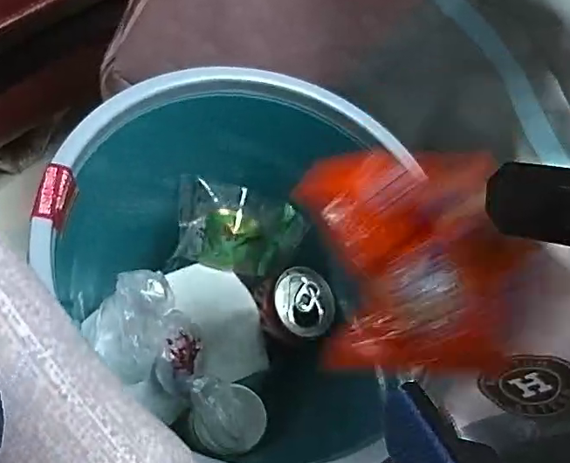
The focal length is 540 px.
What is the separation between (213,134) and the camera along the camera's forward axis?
336mm

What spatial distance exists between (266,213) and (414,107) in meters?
0.132

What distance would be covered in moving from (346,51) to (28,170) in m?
0.502

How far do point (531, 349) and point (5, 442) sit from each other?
1.056 feet

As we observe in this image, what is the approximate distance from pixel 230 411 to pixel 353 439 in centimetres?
13.4

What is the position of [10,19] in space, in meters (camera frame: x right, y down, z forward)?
(-0.225, -0.183, 0.384)

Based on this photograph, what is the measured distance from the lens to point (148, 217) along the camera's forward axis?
1.206ft

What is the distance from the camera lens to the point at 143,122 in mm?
290

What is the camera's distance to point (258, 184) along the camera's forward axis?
382mm

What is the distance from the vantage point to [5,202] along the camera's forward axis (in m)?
0.619

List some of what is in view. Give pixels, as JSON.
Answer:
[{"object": "clear green-printed wrapper", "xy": [241, 231]}, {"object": "round light-blue plastic waste bin", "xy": [66, 284]}]

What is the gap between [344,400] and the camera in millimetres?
352

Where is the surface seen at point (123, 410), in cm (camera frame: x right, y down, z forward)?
(-4.8, 5.5, 15.2)

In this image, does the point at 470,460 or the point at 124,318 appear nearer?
the point at 470,460

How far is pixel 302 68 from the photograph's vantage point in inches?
13.14

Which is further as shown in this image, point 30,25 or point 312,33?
point 30,25

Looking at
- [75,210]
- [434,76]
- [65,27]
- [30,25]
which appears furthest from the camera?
[65,27]

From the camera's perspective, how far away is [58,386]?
0.466ft
